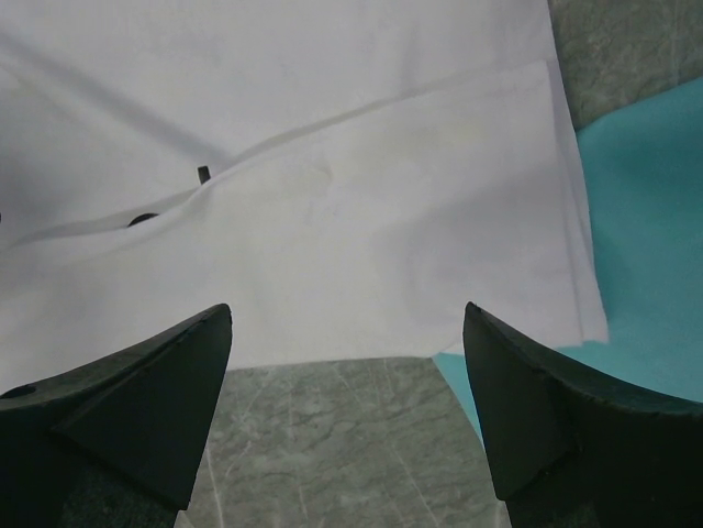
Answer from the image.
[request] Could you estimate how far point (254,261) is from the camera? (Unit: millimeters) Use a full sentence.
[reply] From the viewpoint of this photo, point (254,261) is 276 mm away.
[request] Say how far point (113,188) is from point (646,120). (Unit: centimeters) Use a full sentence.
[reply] From point (113,188) to point (646,120) it is 31.0 cm.
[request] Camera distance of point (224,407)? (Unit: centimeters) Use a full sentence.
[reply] In this image, the depth of point (224,407) is roughly 31.7 cm.
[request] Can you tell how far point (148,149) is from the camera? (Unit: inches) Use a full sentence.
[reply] From the lens, point (148,149) is about 10.7 in away.
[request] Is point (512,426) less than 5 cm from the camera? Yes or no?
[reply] No.
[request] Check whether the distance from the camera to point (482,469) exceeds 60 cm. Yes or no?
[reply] No.
